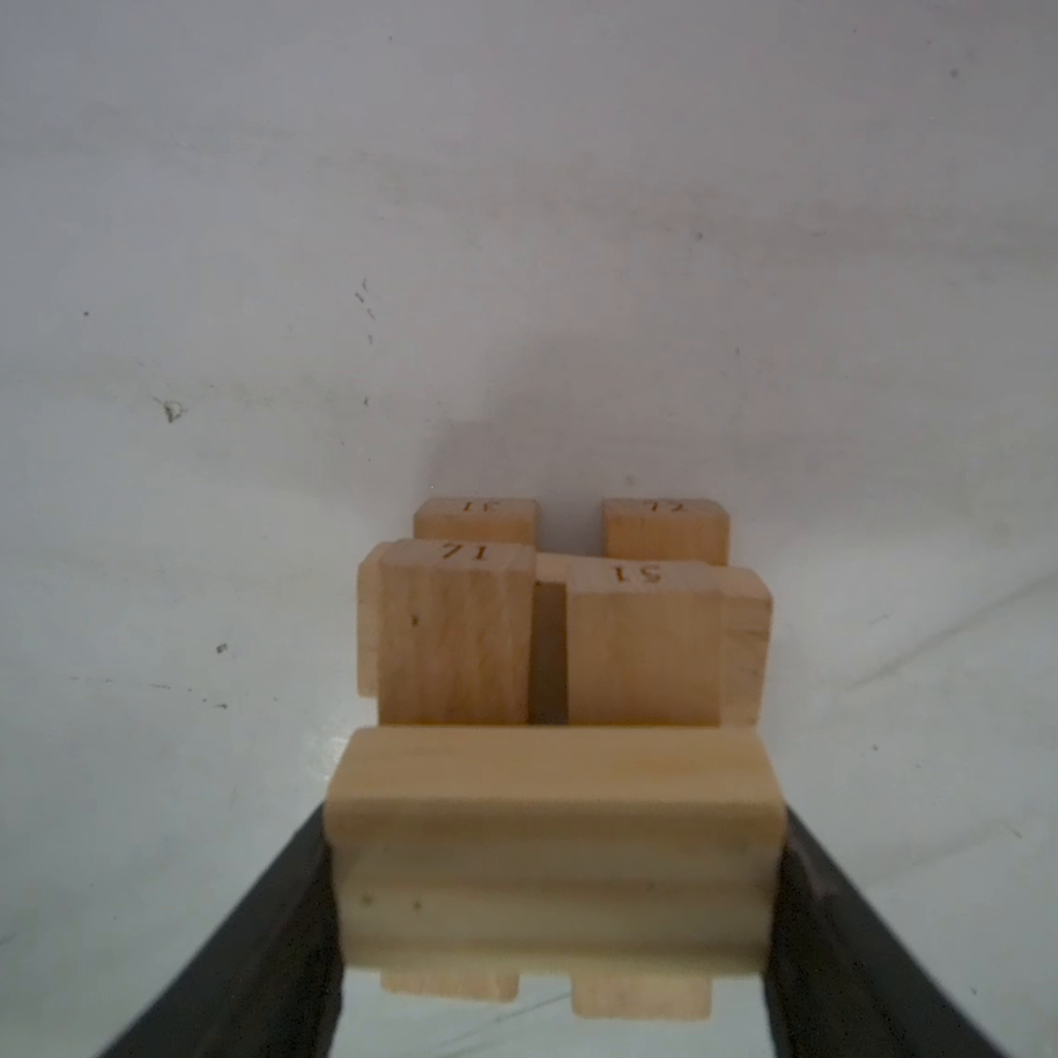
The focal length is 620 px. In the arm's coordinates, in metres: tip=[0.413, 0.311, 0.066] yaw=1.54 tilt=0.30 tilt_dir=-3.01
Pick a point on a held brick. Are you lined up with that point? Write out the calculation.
Held brick: pixel (553, 800)
Spot straight below the gripper: (542, 834)
Gap right in the image ≈ 0.003 m
Gap up in the image ≈ 0.015 m
Image right, in the arm's axes = (cos(yaw), sin(yaw)) = (cos(1.54), sin(1.54)) = (0.031, 1.000)
Image up, in the arm's axes = (-sin(yaw), cos(yaw)) = (-1.000, 0.031)
Move = gap right · image right + gap up · image up = 0.003 · (0.031, 1.000) + 0.015 · (-1.000, 0.031) = (-0.015, 0.003) m
New position = tip + move = (0.413, 0.311) + (-0.015, 0.003) = (0.398, 0.314) m
Distance to move = √((-0.015)² + 0.003²) = 0.015 m
Lined up (within 0.02 m)? 0.015 < 0.02, so yes
